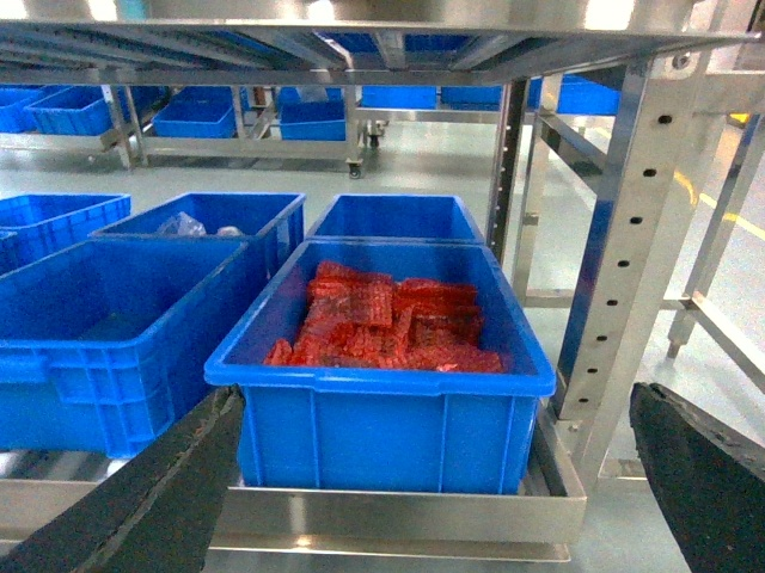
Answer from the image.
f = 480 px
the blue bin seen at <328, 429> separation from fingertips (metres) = 0.423
